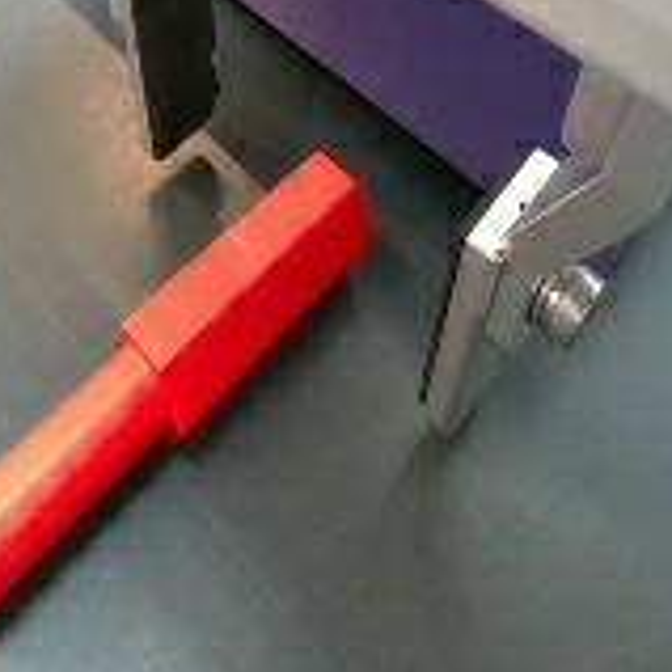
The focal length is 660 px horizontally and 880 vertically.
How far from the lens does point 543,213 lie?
0.353ft

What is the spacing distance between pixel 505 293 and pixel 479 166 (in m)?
0.056

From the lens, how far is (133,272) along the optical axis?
0.153 meters

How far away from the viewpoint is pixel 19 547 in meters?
0.105

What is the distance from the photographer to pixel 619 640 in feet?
0.408

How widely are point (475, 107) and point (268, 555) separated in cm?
9.2

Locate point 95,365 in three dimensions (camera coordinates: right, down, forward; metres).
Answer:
(-0.053, 0.005, 0.139)

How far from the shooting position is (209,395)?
0.411 feet

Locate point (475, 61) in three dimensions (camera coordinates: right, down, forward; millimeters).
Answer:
(31, -46, 155)

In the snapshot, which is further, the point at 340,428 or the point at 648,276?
the point at 648,276

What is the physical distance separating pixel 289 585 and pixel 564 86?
9.5 cm

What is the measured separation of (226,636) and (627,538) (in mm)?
80

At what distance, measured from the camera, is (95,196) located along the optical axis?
0.163 m

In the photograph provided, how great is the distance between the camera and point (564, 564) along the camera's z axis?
0.130 meters

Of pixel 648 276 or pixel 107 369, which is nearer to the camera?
pixel 107 369

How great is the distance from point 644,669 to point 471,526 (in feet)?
0.115

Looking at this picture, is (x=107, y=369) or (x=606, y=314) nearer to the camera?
(x=107, y=369)

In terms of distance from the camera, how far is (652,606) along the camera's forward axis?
12.8 centimetres

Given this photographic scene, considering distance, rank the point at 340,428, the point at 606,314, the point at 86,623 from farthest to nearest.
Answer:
the point at 606,314, the point at 340,428, the point at 86,623

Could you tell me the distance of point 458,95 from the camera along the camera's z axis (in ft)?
0.532

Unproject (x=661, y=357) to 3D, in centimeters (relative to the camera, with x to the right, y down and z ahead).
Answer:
(7.3, 0.4, 15.7)

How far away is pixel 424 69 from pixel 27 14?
0.404ft

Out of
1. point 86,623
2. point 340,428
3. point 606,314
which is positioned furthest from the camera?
point 606,314
